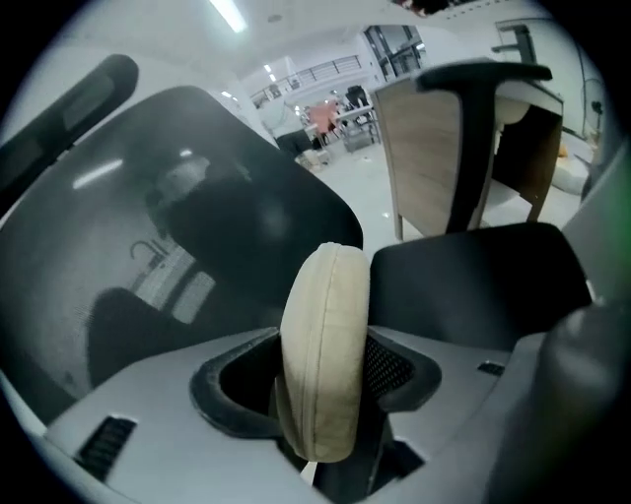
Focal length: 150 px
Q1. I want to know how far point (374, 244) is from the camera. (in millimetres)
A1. About 942 mm from the camera.

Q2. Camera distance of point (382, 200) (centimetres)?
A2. Its depth is about 121.2 cm.

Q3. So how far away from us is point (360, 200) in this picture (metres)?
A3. It's roughly 1.373 m from the lens.

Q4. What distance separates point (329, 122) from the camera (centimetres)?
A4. I'd say 259.1 cm.

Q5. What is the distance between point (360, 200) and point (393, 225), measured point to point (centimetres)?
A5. Approximately 54.1 cm.

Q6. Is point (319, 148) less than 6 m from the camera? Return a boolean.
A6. true

